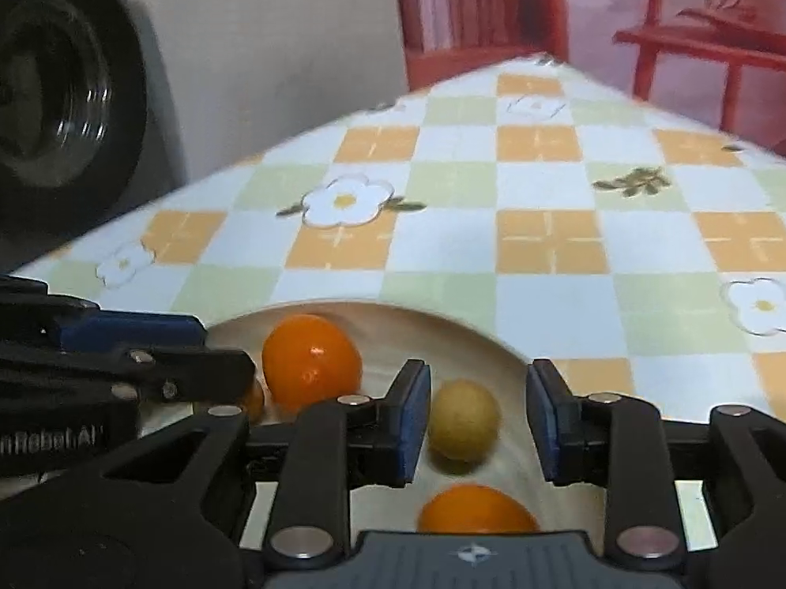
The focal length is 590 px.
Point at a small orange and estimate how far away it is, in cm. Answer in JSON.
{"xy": [466, 507], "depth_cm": 14.8}
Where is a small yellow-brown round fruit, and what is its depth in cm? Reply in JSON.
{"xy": [466, 410], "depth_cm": 18.8}
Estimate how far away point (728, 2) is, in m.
0.673
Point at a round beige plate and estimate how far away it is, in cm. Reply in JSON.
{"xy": [391, 335], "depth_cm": 22.8}
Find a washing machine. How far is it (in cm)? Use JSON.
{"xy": [9, 86], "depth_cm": 82.5}
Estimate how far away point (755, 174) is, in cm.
35.3
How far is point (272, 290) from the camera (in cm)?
28.4
